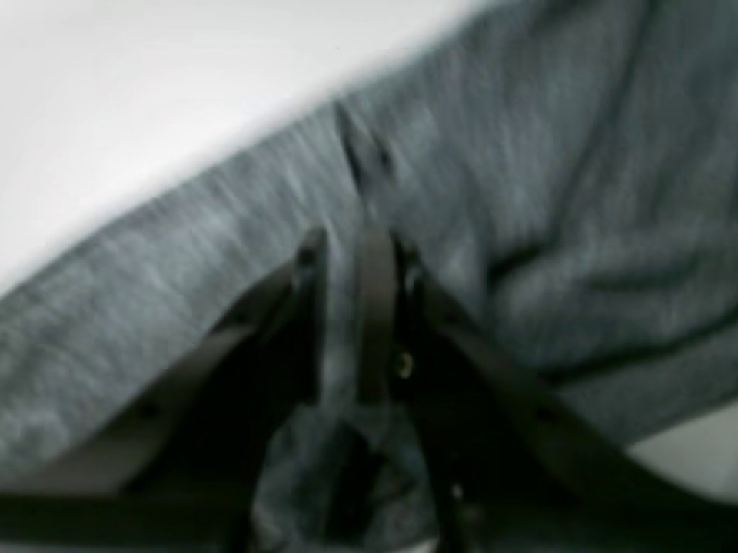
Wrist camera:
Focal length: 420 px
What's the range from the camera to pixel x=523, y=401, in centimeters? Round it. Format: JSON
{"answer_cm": 7}
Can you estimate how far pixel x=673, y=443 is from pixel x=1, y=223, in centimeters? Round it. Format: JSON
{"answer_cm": 33}
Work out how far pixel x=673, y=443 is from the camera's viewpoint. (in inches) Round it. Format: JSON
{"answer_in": 7}
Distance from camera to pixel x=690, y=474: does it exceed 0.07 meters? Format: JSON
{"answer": true}
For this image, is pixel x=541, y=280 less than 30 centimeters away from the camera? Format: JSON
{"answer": true}
